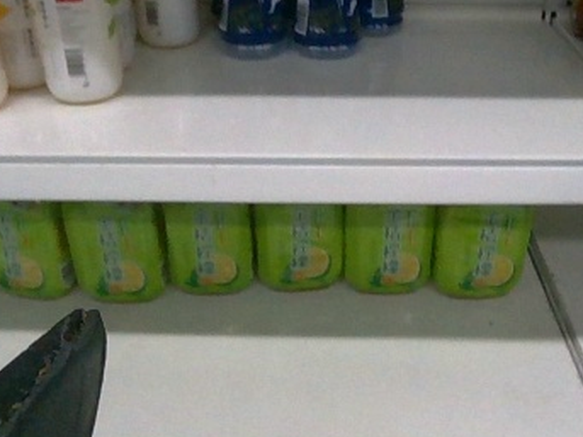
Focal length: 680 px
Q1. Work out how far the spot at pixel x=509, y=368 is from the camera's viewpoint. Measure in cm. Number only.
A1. 66.5

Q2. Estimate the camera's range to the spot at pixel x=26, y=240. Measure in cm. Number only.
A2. 71.1

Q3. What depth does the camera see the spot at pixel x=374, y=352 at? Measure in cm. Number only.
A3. 68.5

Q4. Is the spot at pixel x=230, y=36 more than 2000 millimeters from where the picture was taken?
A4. No

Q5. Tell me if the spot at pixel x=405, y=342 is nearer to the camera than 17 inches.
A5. No

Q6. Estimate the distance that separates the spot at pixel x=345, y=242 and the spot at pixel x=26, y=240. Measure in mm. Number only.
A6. 331

